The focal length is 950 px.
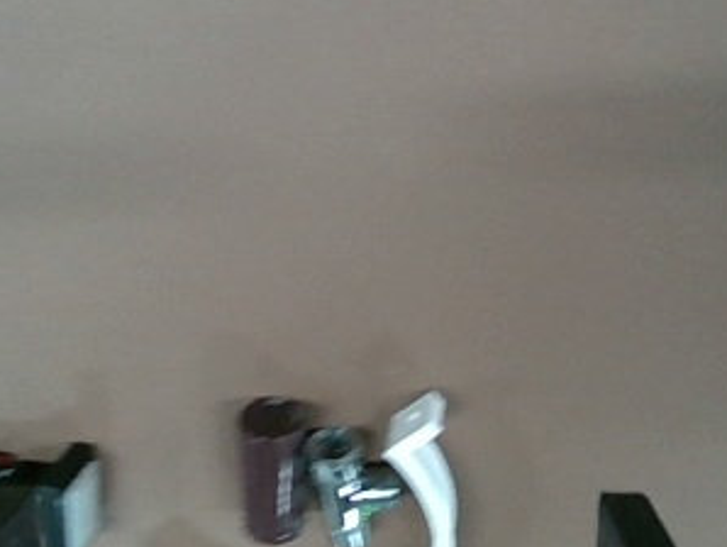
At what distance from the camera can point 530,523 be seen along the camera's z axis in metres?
0.457

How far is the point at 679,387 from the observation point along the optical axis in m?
0.414

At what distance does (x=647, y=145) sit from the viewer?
0.364m

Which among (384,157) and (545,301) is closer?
(384,157)

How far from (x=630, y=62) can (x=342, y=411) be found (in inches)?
7.82

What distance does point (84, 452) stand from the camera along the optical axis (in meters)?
0.454

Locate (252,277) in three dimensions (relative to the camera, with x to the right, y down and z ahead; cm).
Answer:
(-4.7, 0.1, 40.7)

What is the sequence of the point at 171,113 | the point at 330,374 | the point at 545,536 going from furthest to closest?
the point at 545,536, the point at 330,374, the point at 171,113

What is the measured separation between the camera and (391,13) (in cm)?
34.8

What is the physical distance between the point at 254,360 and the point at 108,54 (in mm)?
147

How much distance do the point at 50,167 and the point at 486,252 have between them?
184 millimetres

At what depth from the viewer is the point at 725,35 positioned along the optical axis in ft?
1.119

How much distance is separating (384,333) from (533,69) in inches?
5.18

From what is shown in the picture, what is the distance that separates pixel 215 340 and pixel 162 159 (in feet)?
0.285

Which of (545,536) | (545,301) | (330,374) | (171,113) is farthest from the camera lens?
(545,536)

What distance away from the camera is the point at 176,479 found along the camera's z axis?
46.3 centimetres

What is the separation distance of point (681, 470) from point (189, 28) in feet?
0.952

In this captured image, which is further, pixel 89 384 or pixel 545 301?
pixel 89 384

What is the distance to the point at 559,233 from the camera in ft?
1.263

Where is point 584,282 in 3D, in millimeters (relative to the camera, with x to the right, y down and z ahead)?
(92, 3, 394)

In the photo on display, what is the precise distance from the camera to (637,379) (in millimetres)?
415

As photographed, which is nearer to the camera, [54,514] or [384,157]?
[384,157]

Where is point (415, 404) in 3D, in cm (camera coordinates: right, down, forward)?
(2.3, 5.7, 42.4)
